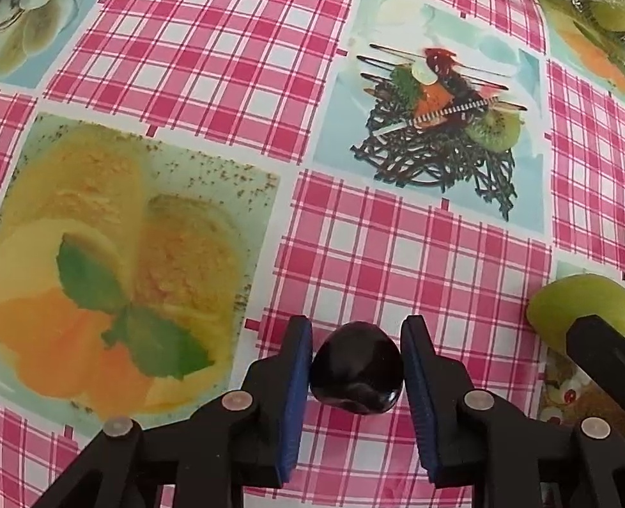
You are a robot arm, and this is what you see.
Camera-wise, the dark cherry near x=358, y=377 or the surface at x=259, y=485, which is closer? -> the surface at x=259, y=485
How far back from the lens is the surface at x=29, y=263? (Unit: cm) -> 12.5 cm
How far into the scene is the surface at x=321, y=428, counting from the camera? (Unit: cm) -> 13.3 cm
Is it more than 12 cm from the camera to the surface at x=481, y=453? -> no
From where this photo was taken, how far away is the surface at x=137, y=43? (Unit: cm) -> 14.9 cm
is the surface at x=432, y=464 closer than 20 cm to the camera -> yes
